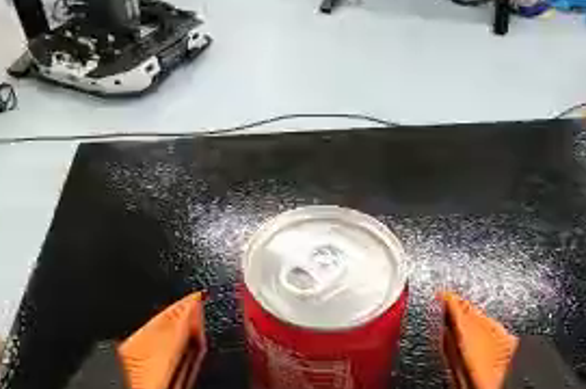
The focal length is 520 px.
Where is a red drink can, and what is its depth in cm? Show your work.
Pixel: (323, 288)
Edges: (247, 338), (396, 338)
Size in pixels = 396 - 247 = 149 px
Actual size ~ 4.9 cm
Depth = focal length * actual size / size in pixels = 520 * 4.9 / 149 = 17.1 cm
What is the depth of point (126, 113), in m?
1.90
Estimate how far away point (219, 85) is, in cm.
206.9
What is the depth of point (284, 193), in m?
0.36
